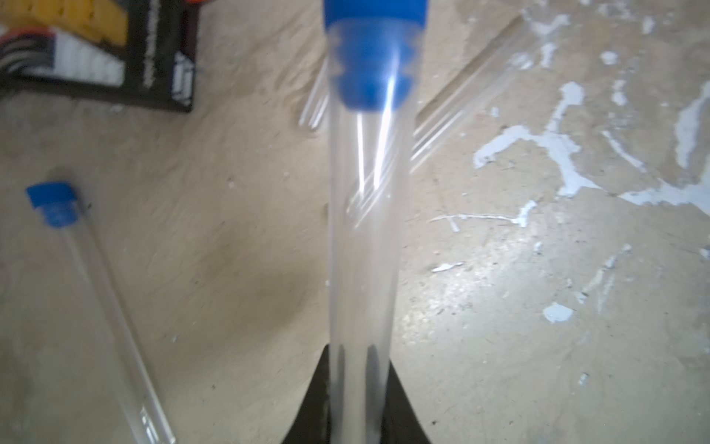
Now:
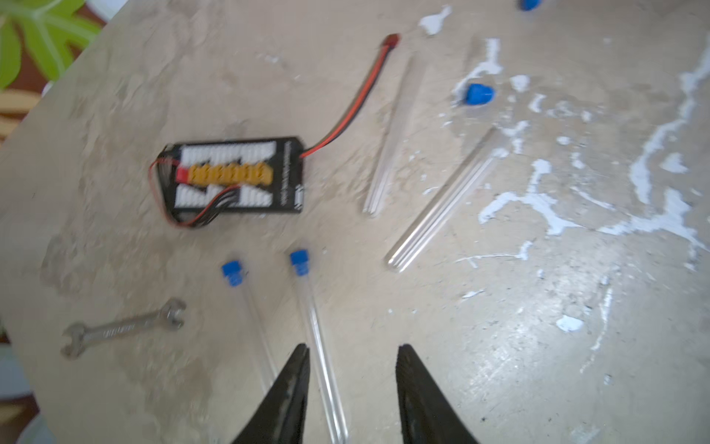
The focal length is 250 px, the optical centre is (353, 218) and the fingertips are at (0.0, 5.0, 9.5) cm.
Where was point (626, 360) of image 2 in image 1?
[609, 357]
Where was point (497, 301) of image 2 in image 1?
[477, 279]
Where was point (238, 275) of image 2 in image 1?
[66, 209]
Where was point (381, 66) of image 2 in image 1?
out of view
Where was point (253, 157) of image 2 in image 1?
out of view
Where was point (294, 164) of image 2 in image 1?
[170, 9]
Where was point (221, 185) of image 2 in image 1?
[5, 22]
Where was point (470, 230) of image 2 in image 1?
[458, 177]
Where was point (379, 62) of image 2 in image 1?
out of view
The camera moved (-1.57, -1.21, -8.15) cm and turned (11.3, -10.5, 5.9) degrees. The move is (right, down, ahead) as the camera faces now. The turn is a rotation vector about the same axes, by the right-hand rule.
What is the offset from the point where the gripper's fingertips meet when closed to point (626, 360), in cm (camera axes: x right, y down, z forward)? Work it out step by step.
Same point in image 1: (609, 357)
Lens distortion: small
Corrected for the turn = (609, 357) rotated by (-11.3, 10.5, -5.9) degrees = (811, 442)
Disparity in x = 811 - 626 = 185 px
Pixels from centre = 811 - 353 = 458 px
Depth = (focal length * move right - pixels from centre * move ahead) / disparity = (250 * (-1.57) - 458 * (-8.15)) / 185 = (-392.5 - (-3732.7)) / 185 = 3340.2 / 185 = 18.1 cm
Right of the camera ≈ 19.9 cm
Down from the camera ≈ 9.7 cm
From the fingertips = (right, down, depth) - fingertips = (19.9, 9.7, 18.1) - (0.0, 5.0, 9.5) = (19.9, 4.7, 8.6) cm
Is that point where the fingertips would close? no
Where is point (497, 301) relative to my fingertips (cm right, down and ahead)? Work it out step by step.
Same point in image 1: (477, 279)
Lens distortion: small
Corrected for the turn = (477, 279) rotated by (-11.3, 10.5, -5.9) degrees = (563, 328)
Disparity in x = 563 - 497 = 66 px
Pixels from centre = 563 - 353 = 210 px
Depth = (focal length * move right - pixels from centre * move ahead) / disparity = (250 * (-1.57) - 210 * (-8.15)) / 66 = (-392.5 - (-1711.5)) / 66 = 1319 / 66 = 20.0 cm
Right of the camera ≈ 11.6 cm
Down from the camera ≈ 6.2 cm
From the fingertips = (right, down, depth) - fingertips = (11.6, 6.2, 20.0) - (0.0, 5.0, 9.5) = (11.6, 1.2, 10.5) cm
Is that point where the fingertips would close? no
